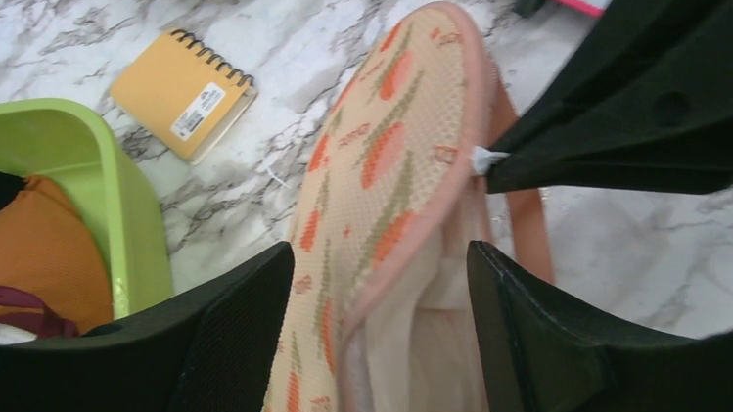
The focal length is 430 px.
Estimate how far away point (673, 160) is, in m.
0.12
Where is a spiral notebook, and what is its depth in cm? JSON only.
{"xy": [178, 89], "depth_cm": 34.3}
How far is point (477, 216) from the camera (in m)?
0.15
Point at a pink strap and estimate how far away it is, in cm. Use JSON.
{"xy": [46, 324], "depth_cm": 24.7}
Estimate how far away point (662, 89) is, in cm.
9.5
